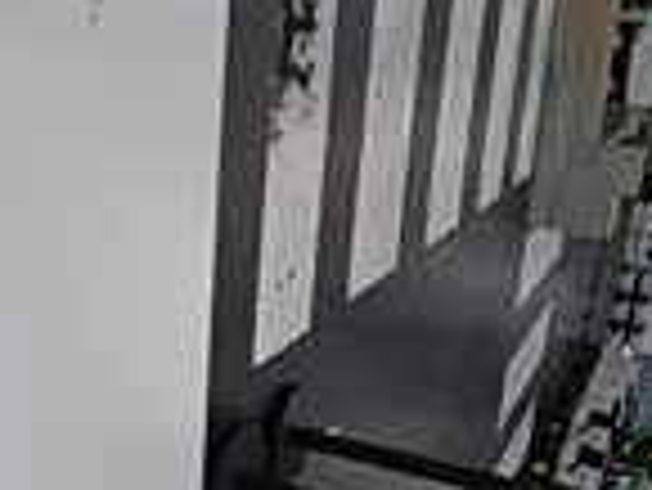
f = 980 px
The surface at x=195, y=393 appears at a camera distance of 2.1 ft.
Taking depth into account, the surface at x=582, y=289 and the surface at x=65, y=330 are 36.6 ft apart.
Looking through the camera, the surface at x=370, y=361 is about 12.4 ft away.
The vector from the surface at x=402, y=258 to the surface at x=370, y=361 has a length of 1.4 ft.
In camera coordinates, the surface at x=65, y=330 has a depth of 1.6 ft.
